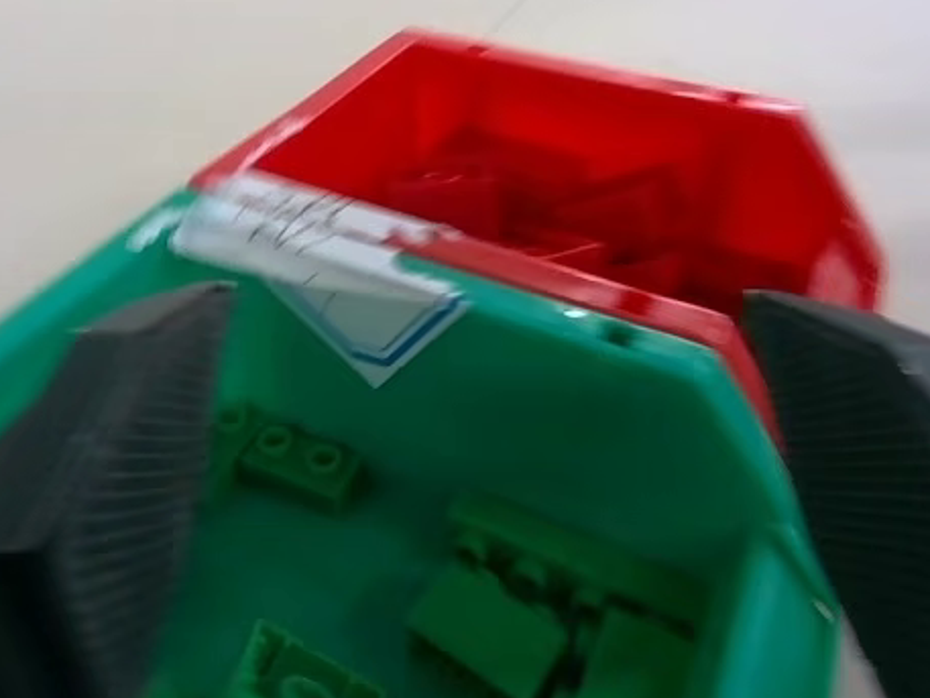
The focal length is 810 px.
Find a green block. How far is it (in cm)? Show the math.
Pixel: (503, 642)
Edges: (432, 587), (547, 678)
Size in the image = √((547 − 432)² + (678 − 587)²) = 147 px
True size ≈ 3.2 cm
Distance = focal length × true size ÷ size in the image = 810 × 3.2 ÷ 147 = 17.6 cm
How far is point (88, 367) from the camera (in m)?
0.072
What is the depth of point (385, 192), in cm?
27.0
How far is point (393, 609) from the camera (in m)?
0.192
